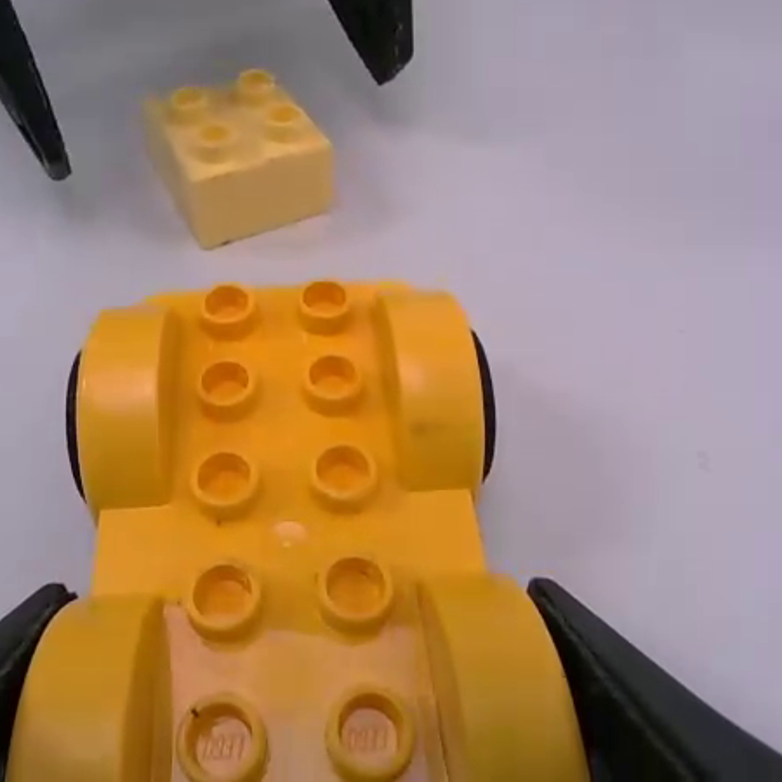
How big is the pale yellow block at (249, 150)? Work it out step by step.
Real size ≈ 3.7 cm
Endpoints: (164, 179), (318, 128)
Size in the image = √((318 - 164)² + (179 - 128)²) = 162 px
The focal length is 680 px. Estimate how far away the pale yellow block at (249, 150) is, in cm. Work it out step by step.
Distance = focal length · real size / size in the image = 680 · 3.7 / 162 = 15.5 cm
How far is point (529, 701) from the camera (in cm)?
6.8
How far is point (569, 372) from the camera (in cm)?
13.1
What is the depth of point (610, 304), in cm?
14.2
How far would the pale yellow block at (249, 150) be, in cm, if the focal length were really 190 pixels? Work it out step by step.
Distance = focal length · real size / size in the image = 190 · 3.7 / 162 = 4.3 cm
